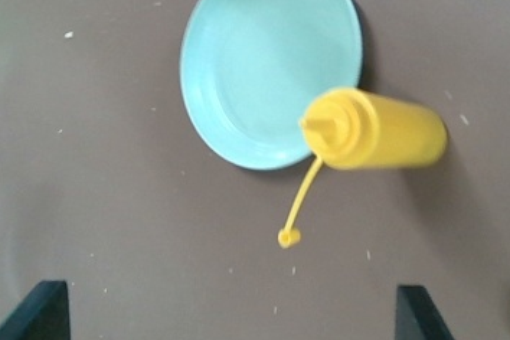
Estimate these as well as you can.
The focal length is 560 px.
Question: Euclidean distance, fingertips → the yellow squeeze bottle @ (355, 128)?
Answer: It measures 16.5 centimeters.

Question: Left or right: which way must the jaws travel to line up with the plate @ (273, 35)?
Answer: Right, as far as I can tell.

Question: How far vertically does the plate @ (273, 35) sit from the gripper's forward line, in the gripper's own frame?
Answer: You need 7.3 centimeters up.

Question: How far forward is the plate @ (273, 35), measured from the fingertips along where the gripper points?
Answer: Approx. 37.2 centimeters.

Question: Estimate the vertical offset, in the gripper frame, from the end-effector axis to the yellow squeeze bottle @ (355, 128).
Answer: It's 2.3 centimeters up in the gripper's frame.

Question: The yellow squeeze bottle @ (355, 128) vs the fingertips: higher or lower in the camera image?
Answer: The yellow squeeze bottle @ (355, 128) is higher in the camera image.

